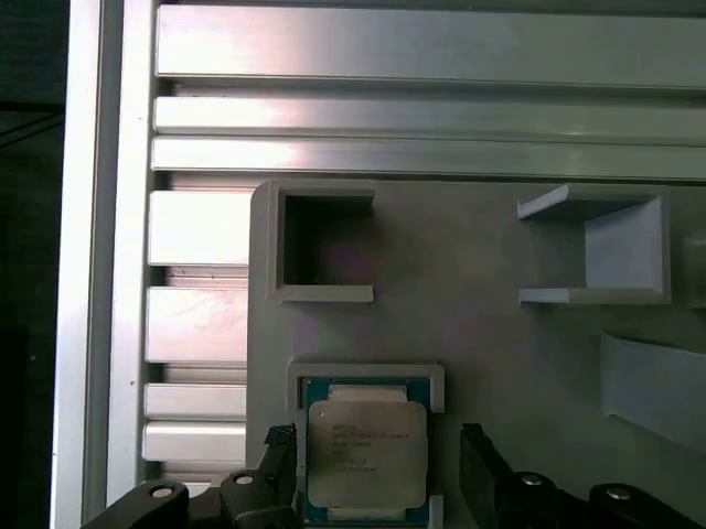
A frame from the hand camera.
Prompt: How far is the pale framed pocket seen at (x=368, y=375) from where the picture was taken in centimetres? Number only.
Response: 16.1

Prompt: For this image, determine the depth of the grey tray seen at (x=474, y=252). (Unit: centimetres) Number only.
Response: 17.5

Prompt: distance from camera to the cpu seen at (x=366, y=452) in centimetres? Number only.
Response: 15.6

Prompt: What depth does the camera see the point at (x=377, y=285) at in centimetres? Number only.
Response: 17.4

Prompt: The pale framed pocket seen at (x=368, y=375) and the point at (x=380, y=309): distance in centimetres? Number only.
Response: 2.7

